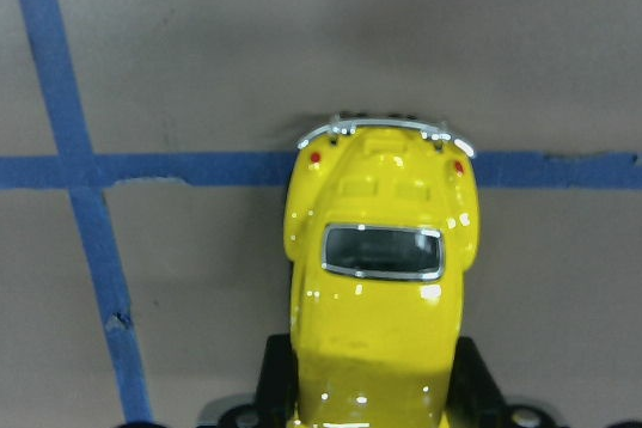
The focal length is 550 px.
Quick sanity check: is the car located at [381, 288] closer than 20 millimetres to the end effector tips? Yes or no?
no
